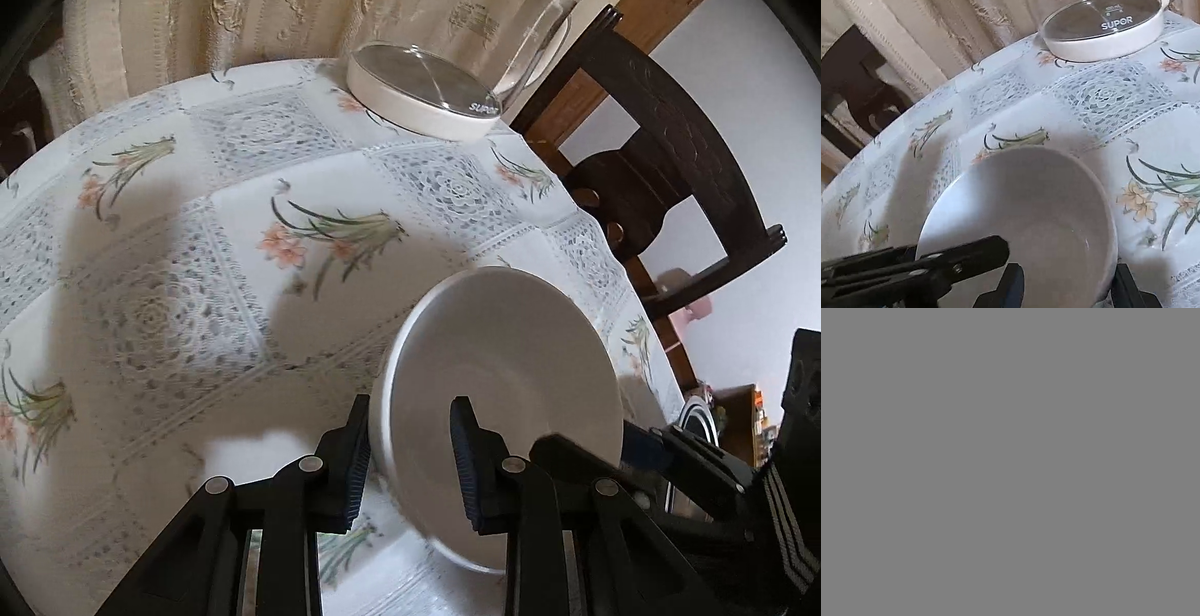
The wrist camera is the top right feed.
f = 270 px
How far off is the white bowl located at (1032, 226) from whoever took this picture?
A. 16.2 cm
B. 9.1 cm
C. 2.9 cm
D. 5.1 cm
A

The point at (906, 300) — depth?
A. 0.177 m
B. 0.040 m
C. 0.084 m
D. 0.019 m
C

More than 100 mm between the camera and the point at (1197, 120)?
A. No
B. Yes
B

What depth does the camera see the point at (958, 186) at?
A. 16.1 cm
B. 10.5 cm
A

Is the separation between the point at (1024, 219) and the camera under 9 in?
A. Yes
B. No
A

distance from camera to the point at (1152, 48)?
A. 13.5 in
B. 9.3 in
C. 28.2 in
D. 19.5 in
B

